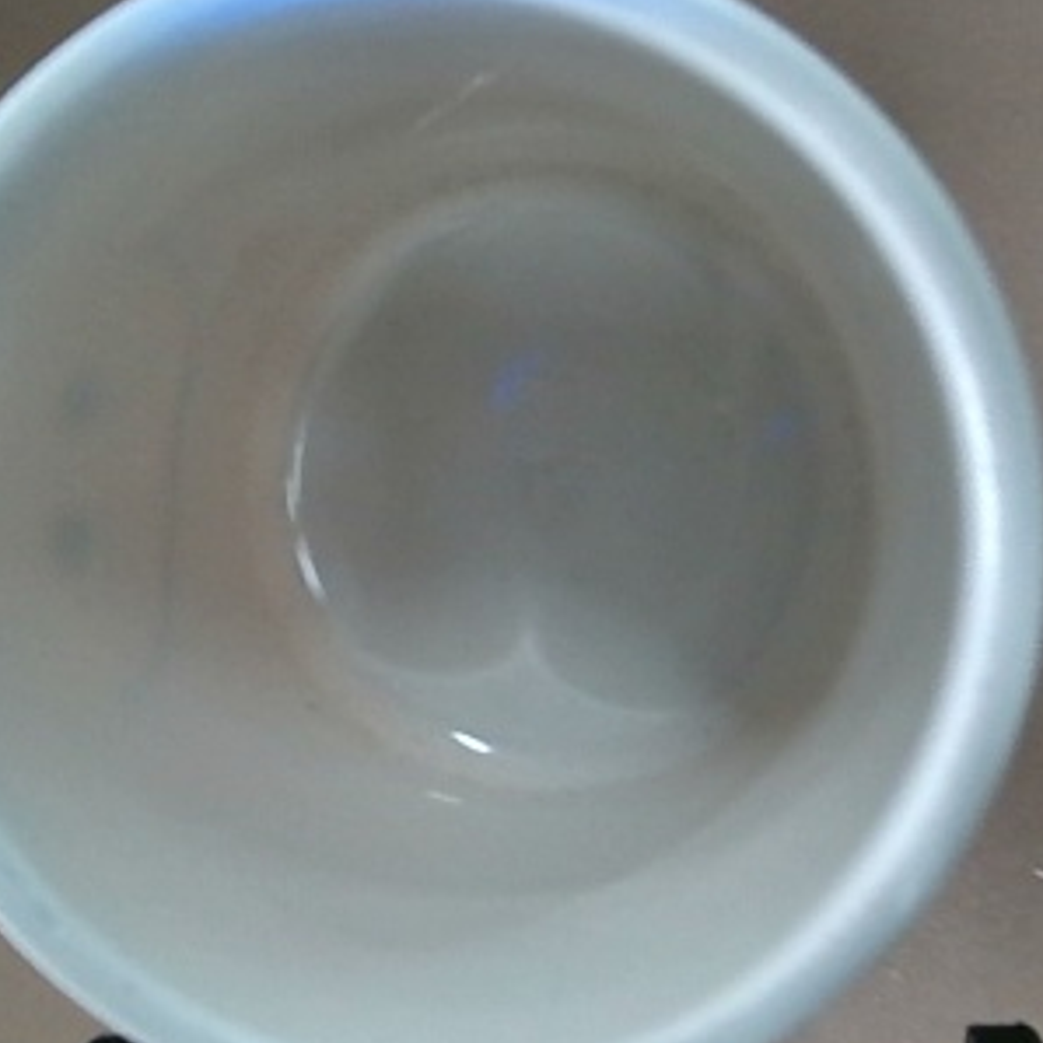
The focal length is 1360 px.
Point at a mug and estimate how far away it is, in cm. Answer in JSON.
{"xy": [446, 488], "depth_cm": 19.1}
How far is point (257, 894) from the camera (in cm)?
12.9
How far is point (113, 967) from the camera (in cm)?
10.8
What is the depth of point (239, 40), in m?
0.112
